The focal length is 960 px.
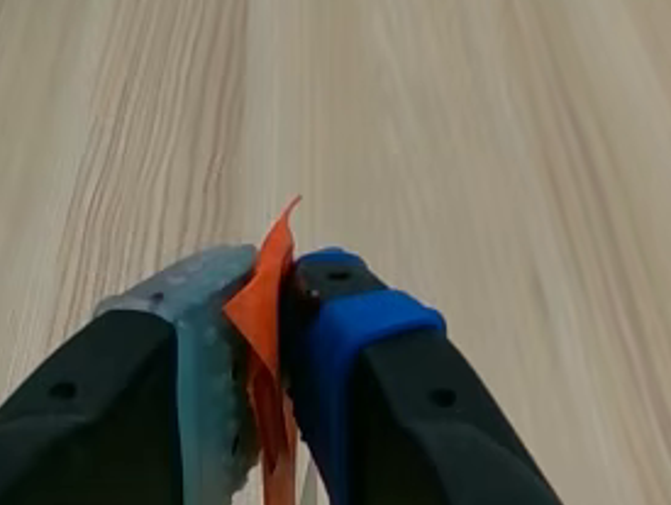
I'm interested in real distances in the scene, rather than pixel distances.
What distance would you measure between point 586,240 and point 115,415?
40.7 centimetres

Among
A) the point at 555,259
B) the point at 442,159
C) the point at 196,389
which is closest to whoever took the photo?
the point at 196,389

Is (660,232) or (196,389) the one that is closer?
(196,389)

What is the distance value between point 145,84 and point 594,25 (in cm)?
28.3

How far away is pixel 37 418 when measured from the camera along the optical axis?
0.272ft

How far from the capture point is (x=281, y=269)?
12.2 cm

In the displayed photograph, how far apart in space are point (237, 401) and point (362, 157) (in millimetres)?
391

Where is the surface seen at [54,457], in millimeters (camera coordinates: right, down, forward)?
(-23, 17, 78)

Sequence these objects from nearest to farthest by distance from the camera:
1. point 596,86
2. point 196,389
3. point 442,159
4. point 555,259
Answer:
1. point 196,389
2. point 555,259
3. point 442,159
4. point 596,86

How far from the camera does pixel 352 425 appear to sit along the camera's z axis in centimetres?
10.2

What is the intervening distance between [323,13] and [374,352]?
20.44 inches

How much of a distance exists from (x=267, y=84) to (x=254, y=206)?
0.099m

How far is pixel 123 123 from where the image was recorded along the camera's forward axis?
0.506 metres

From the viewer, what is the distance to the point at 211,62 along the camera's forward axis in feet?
1.800

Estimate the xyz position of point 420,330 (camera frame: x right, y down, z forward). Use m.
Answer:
(0.009, 0.008, 0.101)

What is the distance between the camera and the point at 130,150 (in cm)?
49.1

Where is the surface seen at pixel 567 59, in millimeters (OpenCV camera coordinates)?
(140, -117, 575)

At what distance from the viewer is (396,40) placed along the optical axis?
22.65 inches

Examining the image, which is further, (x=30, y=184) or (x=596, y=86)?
(x=596, y=86)

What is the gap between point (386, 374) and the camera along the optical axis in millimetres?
93

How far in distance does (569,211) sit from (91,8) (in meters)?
0.307

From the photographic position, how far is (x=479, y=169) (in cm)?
50.0

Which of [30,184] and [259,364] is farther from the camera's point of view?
[30,184]
